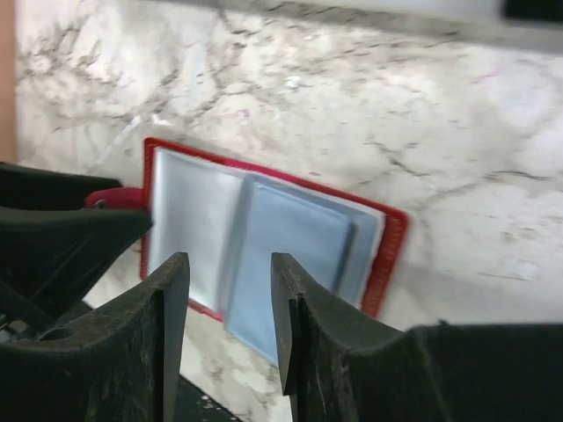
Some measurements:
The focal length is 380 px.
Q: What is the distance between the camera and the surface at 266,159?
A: 20.6 centimeters.
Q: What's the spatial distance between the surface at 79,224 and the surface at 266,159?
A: 10.8 centimeters.
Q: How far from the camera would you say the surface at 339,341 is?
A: 6.5 centimeters.
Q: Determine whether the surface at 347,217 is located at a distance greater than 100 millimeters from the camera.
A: Yes.
